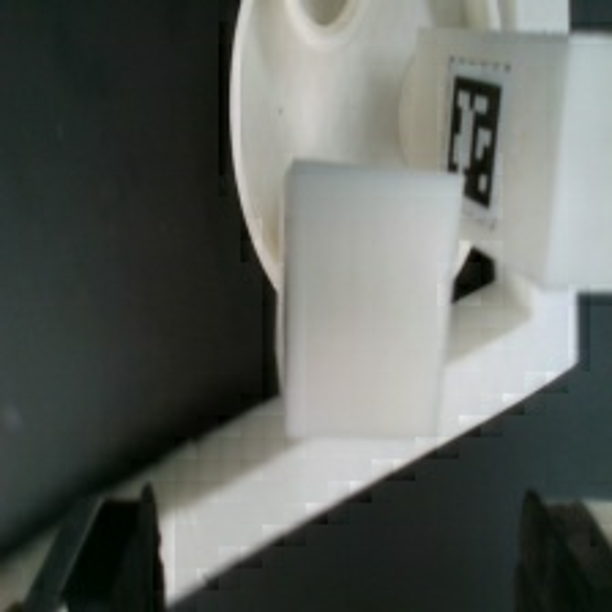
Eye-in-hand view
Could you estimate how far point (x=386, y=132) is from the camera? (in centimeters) ~18.4 cm
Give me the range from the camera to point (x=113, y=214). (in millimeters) ~184 mm
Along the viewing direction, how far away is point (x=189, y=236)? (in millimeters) ~189 mm
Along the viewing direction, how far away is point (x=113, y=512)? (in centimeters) ~7.9 cm
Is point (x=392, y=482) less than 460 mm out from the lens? yes
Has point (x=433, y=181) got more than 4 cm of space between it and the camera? yes
